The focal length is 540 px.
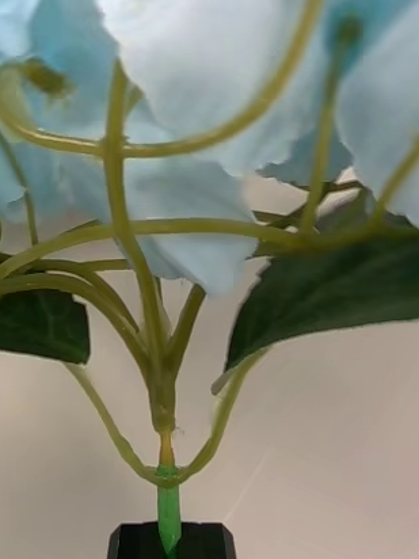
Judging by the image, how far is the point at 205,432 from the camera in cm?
18.2

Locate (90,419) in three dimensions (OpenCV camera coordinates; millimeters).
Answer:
(-44, 52, 194)

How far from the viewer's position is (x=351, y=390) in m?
0.17

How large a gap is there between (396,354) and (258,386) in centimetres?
4.5

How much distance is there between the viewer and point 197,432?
0.598ft

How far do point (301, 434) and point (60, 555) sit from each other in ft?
0.31

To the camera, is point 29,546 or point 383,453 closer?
point 383,453

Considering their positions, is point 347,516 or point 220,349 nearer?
point 347,516

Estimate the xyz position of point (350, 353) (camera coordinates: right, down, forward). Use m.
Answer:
(0.045, 0.024, 0.175)

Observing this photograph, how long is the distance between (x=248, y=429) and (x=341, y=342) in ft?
0.14

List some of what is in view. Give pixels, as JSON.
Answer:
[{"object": "blue flower", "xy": [182, 42]}]

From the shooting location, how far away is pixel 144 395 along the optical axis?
0.19m

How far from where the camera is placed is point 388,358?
0.17 meters

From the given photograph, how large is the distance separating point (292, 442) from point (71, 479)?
0.266 feet

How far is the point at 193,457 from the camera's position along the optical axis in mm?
180

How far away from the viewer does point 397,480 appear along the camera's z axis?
0.535ft

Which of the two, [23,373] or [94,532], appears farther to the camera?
[23,373]

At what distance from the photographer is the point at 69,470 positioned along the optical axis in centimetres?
19.1
